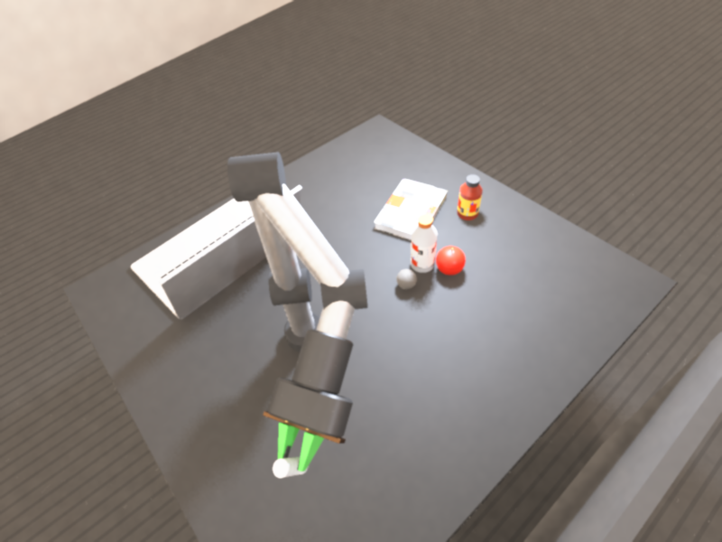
[request] Compute the depth of the cylinder at column 287, row 467 in camera coordinates. Answer in centimetres. Answer in JSON.
[reply] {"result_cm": 58.8}
[request] What's the depth to the ball at column 406, row 279 in centimetres? Answer in JSON.
[reply] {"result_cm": 93.9}
[request] How far away from the viewer does the book at column 409, row 208 sit in centimetres? Answer in JSON.
[reply] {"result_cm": 109.7}
